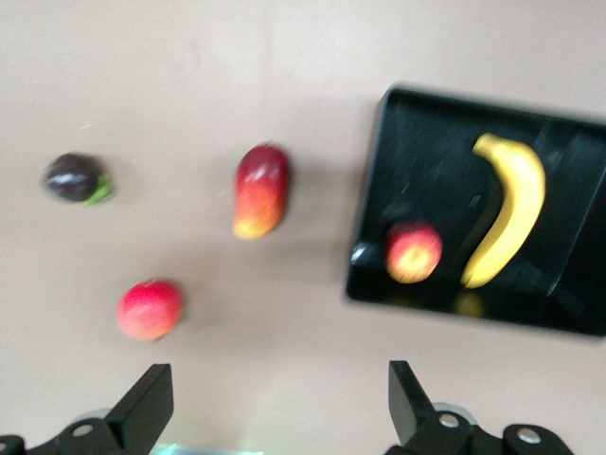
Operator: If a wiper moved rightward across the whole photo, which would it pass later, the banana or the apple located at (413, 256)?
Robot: the banana
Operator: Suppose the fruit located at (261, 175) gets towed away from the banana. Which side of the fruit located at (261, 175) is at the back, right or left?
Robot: right
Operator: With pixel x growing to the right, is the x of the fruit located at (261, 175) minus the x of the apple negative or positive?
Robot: negative
